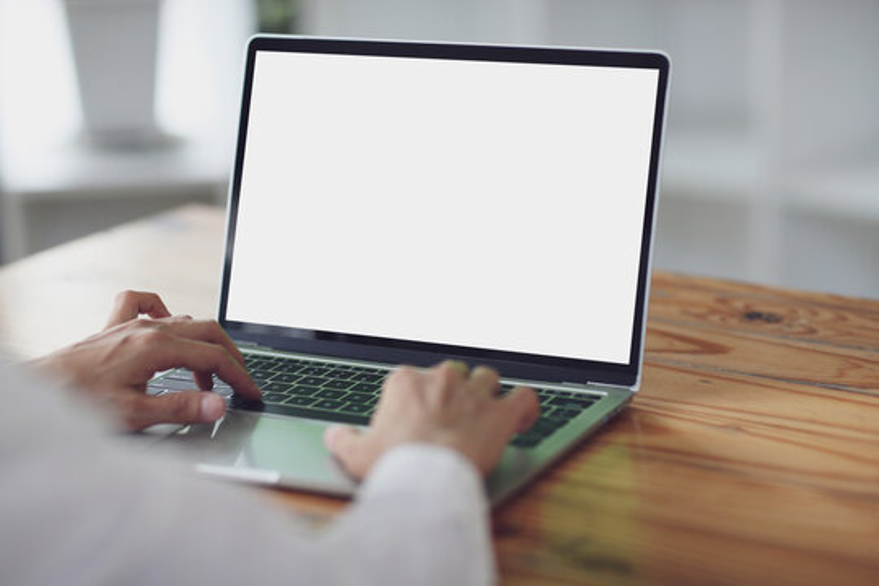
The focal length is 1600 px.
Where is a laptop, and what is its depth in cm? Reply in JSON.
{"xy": [433, 241], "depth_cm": 106.3}
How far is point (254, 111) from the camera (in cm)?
110.5
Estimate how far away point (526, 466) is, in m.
0.885
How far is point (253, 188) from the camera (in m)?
1.105
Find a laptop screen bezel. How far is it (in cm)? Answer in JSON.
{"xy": [440, 349], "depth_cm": 104.9}
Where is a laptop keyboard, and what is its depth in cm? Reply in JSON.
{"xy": [354, 394], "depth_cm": 99.1}
